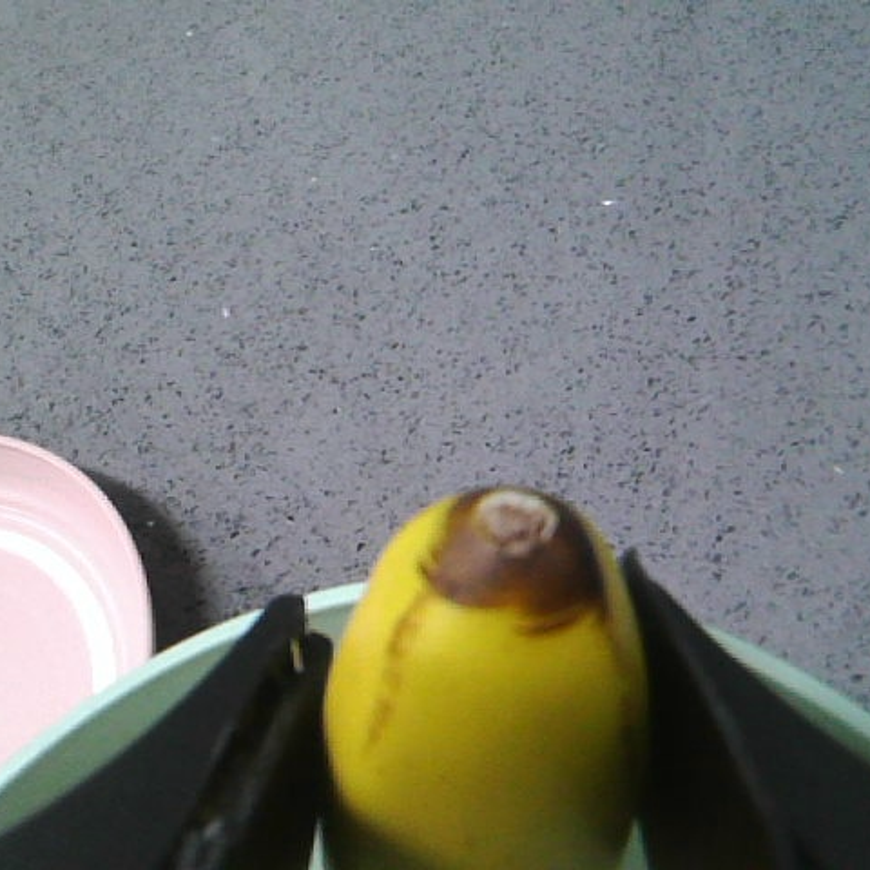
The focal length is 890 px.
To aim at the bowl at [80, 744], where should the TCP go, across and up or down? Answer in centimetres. 6.5 left, then 3.3 down
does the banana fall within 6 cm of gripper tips yep
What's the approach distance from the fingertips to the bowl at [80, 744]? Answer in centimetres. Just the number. 2.3
